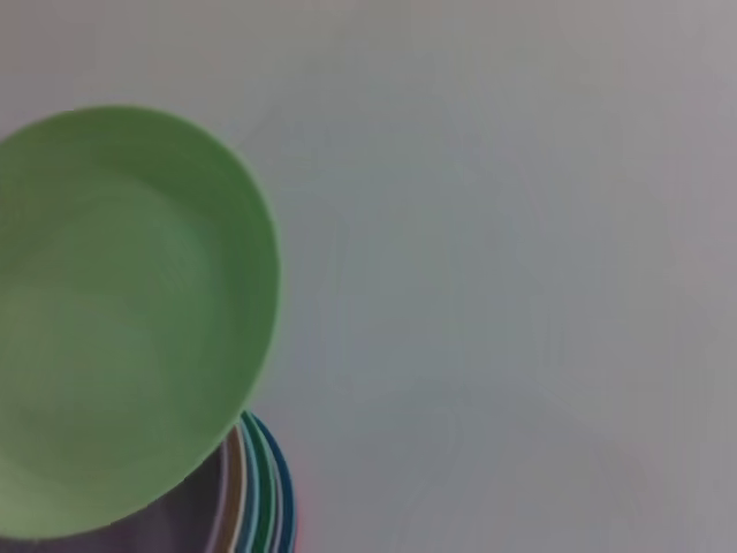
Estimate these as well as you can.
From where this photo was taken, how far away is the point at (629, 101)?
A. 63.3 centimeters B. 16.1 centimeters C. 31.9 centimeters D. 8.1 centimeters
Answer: A. 63.3 centimeters
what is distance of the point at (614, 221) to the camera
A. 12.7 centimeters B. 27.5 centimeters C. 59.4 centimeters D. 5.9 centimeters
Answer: C. 59.4 centimeters
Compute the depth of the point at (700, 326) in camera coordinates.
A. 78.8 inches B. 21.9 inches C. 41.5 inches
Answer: B. 21.9 inches
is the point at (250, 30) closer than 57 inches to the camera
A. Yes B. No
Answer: A. Yes
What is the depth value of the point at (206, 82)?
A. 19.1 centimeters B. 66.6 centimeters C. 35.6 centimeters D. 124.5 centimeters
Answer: B. 66.6 centimeters
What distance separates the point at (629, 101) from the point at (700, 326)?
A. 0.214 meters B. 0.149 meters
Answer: A. 0.214 meters
